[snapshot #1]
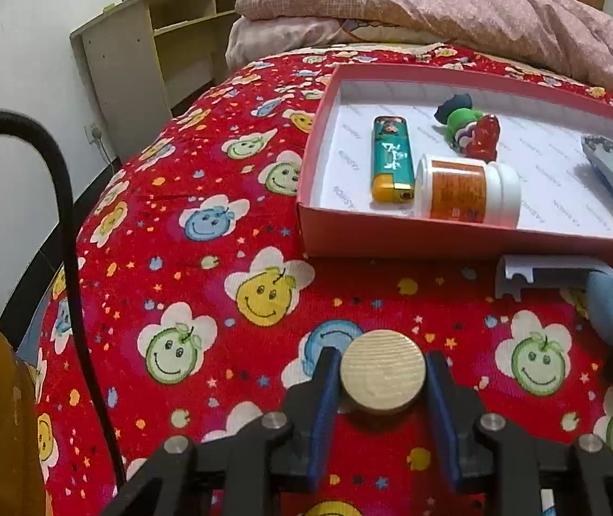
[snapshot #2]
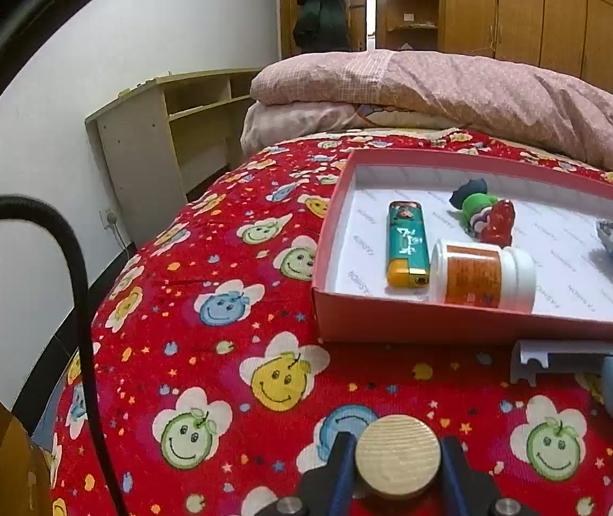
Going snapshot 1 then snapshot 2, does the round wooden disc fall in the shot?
yes
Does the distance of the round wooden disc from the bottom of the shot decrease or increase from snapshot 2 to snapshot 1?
increase
